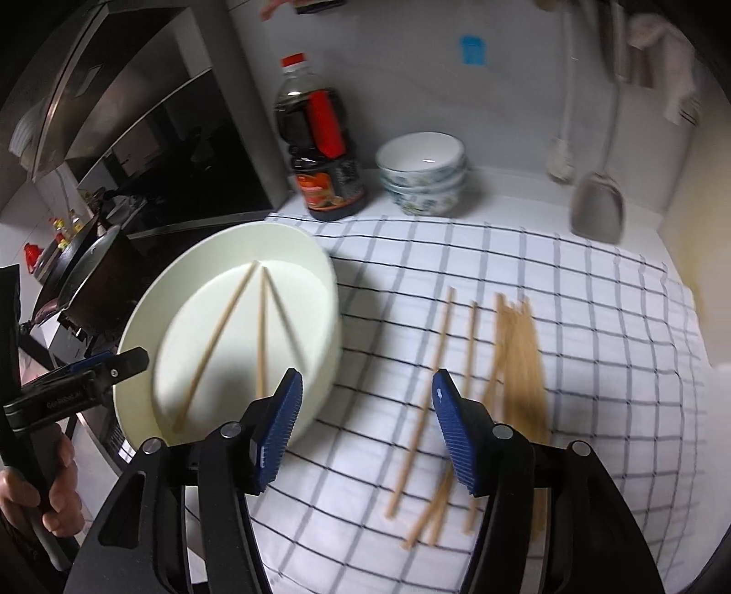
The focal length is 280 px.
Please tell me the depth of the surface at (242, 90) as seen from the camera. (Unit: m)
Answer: I'd say 0.311 meters.
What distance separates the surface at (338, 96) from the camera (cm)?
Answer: Estimated at 29.8 centimeters.
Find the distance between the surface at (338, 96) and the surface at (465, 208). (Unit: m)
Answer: approx 0.247 meters
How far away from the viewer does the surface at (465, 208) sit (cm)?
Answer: About 38.4 centimeters from the camera.
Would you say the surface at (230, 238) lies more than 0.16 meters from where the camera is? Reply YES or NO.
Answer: YES
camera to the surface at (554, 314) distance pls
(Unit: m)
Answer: Maybe 0.258 meters.
